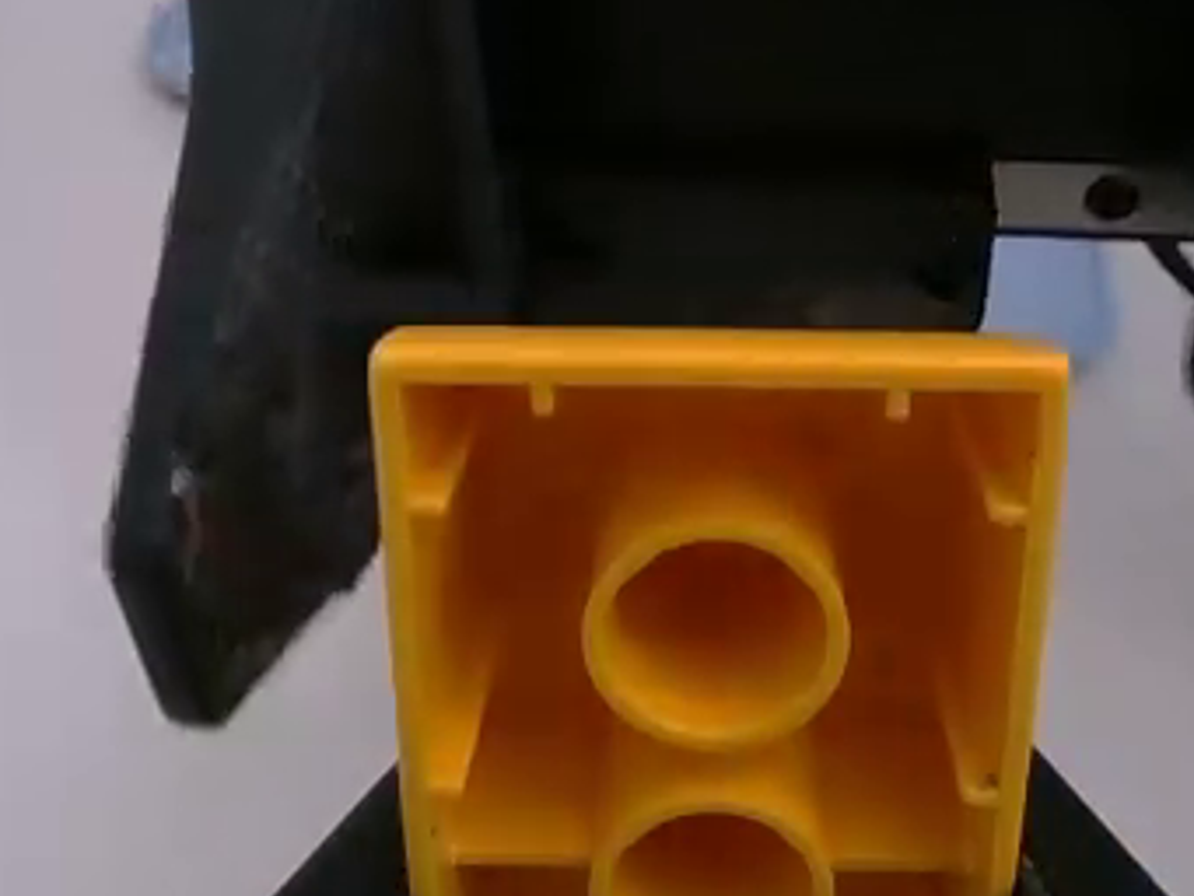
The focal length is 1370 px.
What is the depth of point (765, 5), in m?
0.13
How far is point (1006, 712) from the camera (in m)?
0.07
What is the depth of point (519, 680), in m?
0.08
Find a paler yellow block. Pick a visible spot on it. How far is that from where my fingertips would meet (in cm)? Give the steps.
Where the fingertips would meet: at (712, 806), depth ≈ 9.5 cm
Paler yellow block: at (719, 579), depth ≈ 8.0 cm
Forward = object depth - fingertip depth = 8.0 - 9.5 = -1.5 cm
Right of the fingertips ≈ 0.0 cm
Down from the fingertips ≈ -1.9 cm
Straight-line distance = √(forward² + right² + down²) = √((-1.5)² + 0.0² + (-1.9)²) = 2.4 cm
